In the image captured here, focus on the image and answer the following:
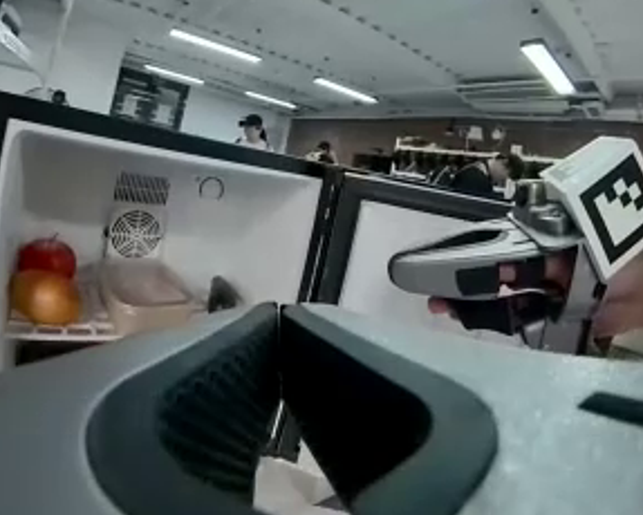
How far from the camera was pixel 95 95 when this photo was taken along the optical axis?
11.877 feet

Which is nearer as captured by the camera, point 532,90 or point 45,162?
point 45,162

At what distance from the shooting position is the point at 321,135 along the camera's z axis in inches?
206.14

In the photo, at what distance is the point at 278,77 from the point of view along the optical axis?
157.92 inches

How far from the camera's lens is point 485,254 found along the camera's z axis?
22.9 cm

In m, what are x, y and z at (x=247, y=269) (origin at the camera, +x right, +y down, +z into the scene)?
(-0.126, 0.024, 0.588)

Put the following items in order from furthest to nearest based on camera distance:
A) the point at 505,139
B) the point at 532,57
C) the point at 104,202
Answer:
the point at 505,139, the point at 532,57, the point at 104,202

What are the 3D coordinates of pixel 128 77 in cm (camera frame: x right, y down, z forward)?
(-255.9, -226.5, 354.9)

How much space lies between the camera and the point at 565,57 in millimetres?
2790

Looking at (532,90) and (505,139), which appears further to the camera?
(505,139)

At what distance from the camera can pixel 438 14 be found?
8.359ft

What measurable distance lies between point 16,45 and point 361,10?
3051 mm

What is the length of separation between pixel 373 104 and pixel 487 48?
2006mm

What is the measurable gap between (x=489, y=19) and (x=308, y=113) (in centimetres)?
315.8

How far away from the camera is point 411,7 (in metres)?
2.51

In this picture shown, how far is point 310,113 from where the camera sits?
500.5 cm

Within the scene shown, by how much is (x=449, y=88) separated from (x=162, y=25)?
3.99m

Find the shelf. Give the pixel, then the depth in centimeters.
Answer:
(61, 334), 34.5 centimeters
